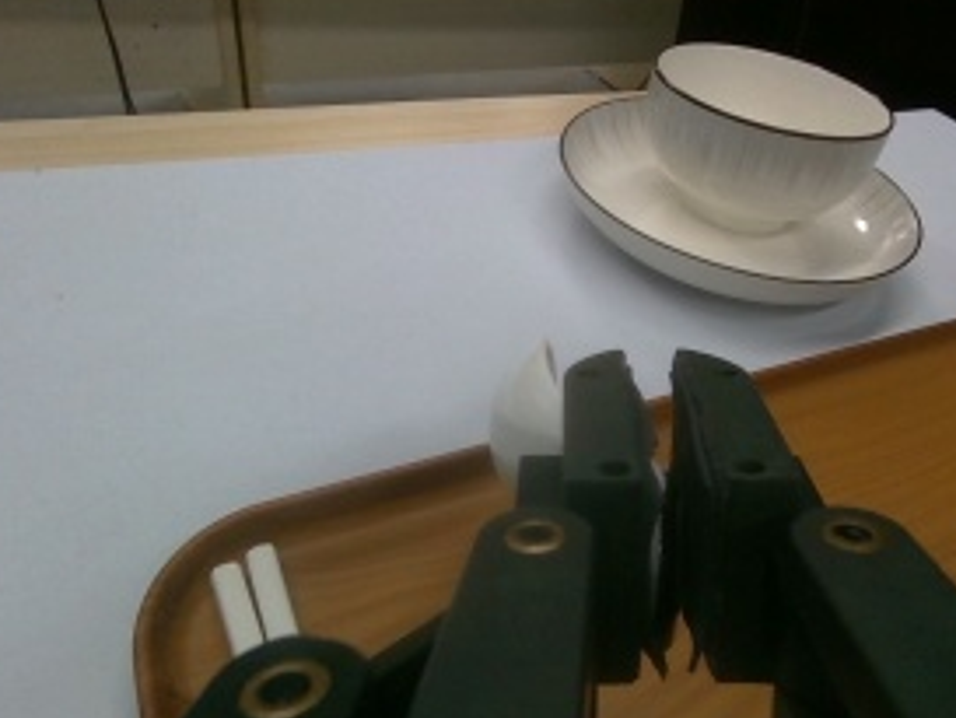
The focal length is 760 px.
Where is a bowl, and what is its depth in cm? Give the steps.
Position in the image: (772, 131)
Edges: (645, 104), (868, 179)
Span in the image = sqrt((868 - 645)^2 + (179 - 104)^2) = 235 px
True span ≈ 10.4 cm
Depth = focal length * true span / span in the image = 760 * 10.4 / 235 = 33.6 cm
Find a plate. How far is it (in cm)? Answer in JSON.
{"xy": [607, 134], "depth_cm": 40.7}
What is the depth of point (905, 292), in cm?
37.6
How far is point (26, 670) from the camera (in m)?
0.174
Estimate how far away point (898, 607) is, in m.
0.061
